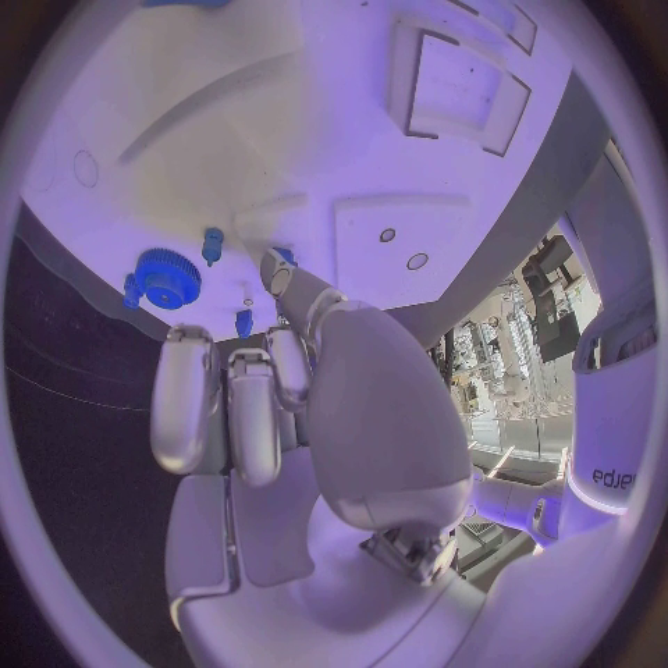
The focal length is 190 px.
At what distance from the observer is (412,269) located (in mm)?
176

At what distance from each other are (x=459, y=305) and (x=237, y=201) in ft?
1.188

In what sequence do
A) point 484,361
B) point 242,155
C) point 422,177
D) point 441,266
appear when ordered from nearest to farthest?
point 242,155
point 422,177
point 441,266
point 484,361

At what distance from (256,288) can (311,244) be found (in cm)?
7.5

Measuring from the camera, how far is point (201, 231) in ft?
0.351

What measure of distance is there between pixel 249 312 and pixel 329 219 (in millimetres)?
136

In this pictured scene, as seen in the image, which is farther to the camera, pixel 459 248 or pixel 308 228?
pixel 459 248

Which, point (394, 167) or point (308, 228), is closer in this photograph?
point (394, 167)

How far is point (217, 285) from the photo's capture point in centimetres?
16.1

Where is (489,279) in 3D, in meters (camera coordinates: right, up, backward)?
(0.255, 0.069, -0.227)

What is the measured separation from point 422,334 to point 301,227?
1.261ft

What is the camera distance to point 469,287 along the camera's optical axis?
0.795 ft

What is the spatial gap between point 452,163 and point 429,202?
2.9 centimetres

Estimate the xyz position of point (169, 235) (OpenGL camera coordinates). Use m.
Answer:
(-0.115, 0.057, -0.100)

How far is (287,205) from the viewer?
10.4 cm

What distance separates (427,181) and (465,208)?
46 millimetres

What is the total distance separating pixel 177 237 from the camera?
10.3cm

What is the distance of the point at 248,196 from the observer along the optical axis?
0.318 ft

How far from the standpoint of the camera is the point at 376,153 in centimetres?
8.5

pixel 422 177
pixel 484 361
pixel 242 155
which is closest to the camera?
pixel 242 155

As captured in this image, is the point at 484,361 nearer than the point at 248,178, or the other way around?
the point at 248,178

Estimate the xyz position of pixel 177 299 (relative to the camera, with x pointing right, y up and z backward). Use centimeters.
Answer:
(-13.0, 2.3, -13.0)

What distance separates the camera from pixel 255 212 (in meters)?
0.104
